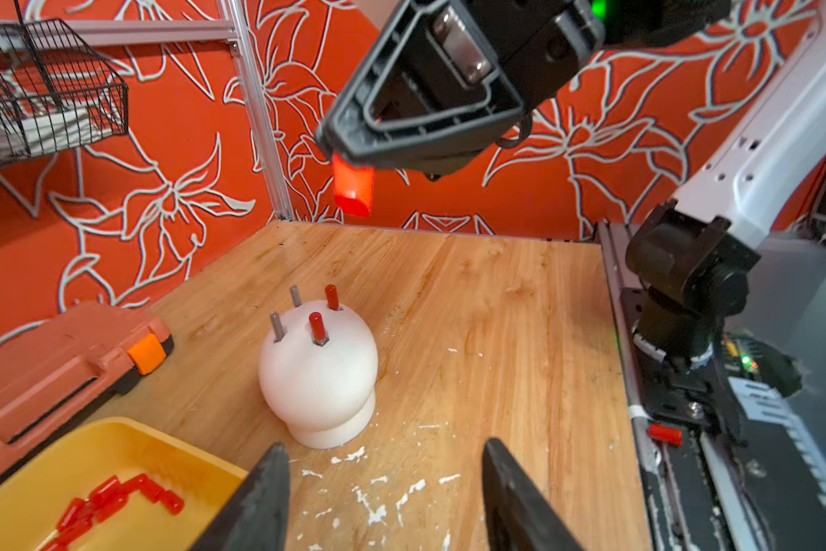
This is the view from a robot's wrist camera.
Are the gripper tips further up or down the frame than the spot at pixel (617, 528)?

up

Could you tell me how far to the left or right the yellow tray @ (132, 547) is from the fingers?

0.209 m left

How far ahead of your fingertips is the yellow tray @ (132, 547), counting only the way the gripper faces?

about 0.096 m

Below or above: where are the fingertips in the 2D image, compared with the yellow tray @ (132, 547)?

above

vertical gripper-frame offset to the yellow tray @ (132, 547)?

0.244 m down

